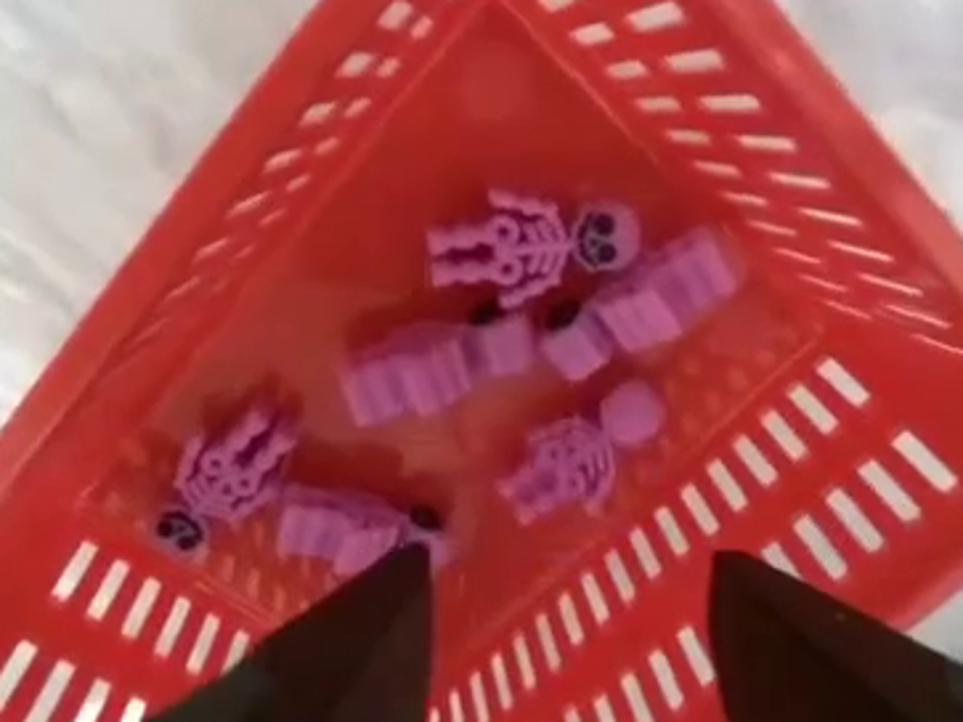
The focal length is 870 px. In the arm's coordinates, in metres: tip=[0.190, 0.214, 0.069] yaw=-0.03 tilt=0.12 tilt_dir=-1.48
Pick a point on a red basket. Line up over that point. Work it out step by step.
Red basket: pixel (515, 354)
Going straight down, the gripper lands at: (546, 394)
Offset right in the picture ≈ -0.005 m
Offset up in the picture ≈ 0.011 m
Picture right, in the arm's axes = (cos(yaw), sin(yaw)) = (cos(-0.03), sin(-0.03)) = (1.000, -0.030)
Picture up, in the arm's axes = (-sin(yaw), cos(yaw)) = (0.030, 1.000)
Move = offset right × picture right + offset up × picture up = -0.005 × (1.000, -0.030) + 0.011 × (0.030, 1.000) = (-0.005, 0.011) m
Target = tip + move = (0.190, 0.214) + (-0.005, 0.011) = (0.185, 0.225) m
Distance to move = √((-0.005)² + 0.011²) = 0.012 m
Lined up already (within 0.02 m)? 0.012 < 0.02, so yes
